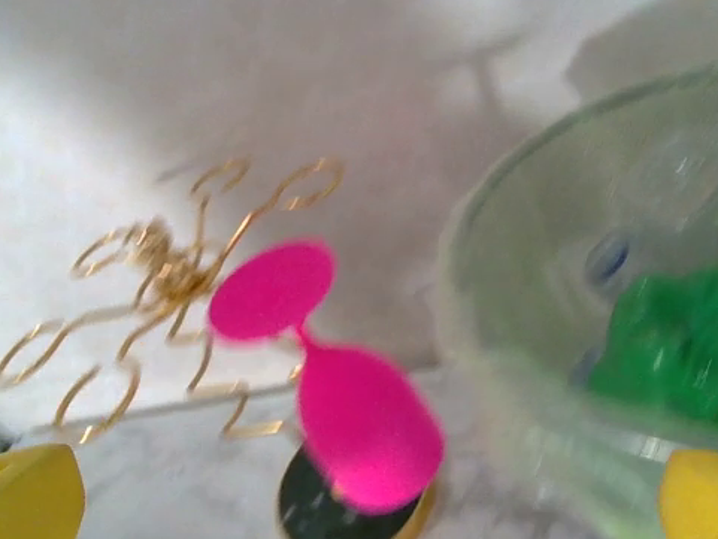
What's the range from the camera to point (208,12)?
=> 0.41 m
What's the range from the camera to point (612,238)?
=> 0.40 m
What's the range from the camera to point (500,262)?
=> 0.35 m
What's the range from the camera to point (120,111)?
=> 0.48 m
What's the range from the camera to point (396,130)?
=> 0.47 m
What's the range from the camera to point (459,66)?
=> 0.42 m
